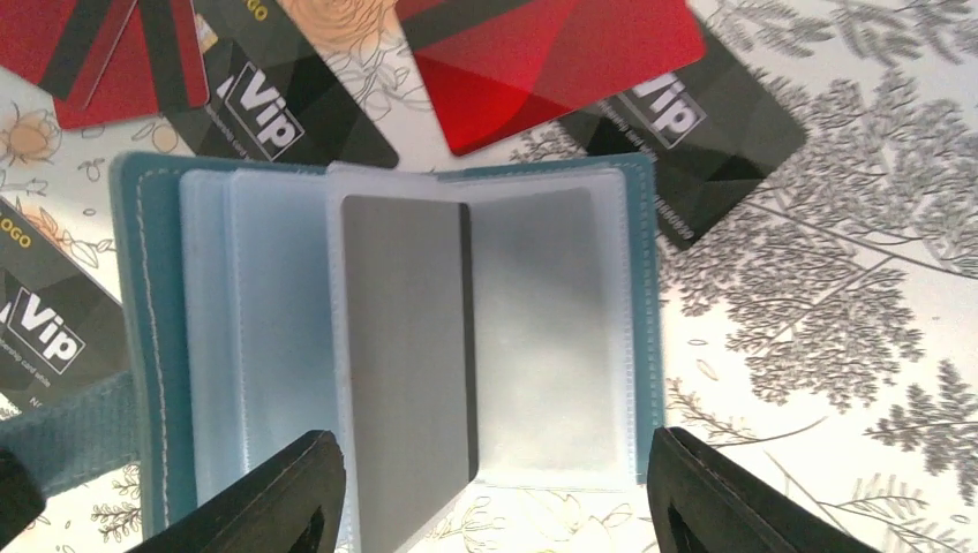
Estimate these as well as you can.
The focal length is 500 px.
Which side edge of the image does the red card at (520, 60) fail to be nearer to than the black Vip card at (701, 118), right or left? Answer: Right.
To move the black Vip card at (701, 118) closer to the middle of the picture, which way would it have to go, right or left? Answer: Left.
